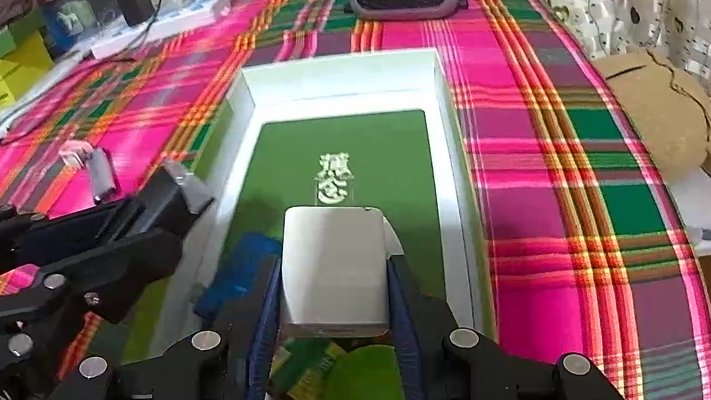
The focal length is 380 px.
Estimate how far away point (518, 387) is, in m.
0.063
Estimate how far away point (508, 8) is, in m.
0.366
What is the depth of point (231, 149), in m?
0.250
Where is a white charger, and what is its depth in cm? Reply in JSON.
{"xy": [335, 270], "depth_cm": 11.2}
